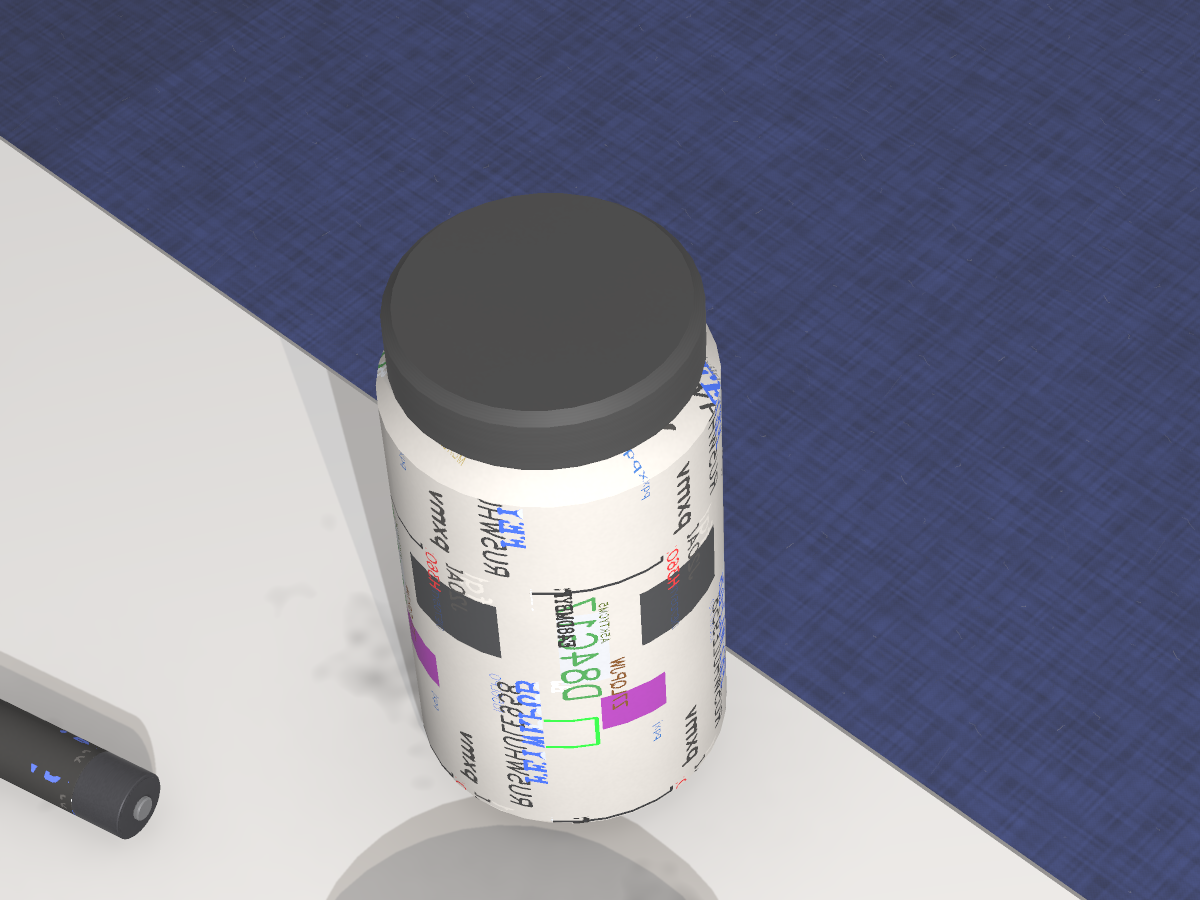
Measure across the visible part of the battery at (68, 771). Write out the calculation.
Real size ~ 1.4 cm
Edge pixels: (53, 804), (84, 740)
Apparent size = sqrt((84 - 53)**2 + (804 - 740)**2) = 71 px
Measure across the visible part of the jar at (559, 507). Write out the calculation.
Real size ~ 6.1 cm
Edge pixels: (393, 510), (722, 505)
Apparent size = sqrt((722 - 393)**2 + (510 - 505)**2) = 329 px
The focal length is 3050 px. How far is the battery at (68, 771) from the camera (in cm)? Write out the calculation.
Depth = focal length * real size / apparent size = 3050 * 1.4 / 71 = 60.1 cm
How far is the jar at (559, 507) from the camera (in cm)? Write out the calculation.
Depth = focal length * real size / apparent size = 3050 * 6.1 / 329 = 56.6 cm
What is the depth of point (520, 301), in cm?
53.4
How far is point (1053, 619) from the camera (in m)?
1.747
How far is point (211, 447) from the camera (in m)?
0.679
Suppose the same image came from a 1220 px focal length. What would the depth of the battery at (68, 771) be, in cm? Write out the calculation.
Depth = focal length * real size / apparent size = 1220 * 1.4 / 71 = 24.1 cm
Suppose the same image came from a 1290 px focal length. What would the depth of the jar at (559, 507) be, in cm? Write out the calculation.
Depth = focal length * real size / apparent size = 1290 * 6.1 / 329 = 23.9 cm
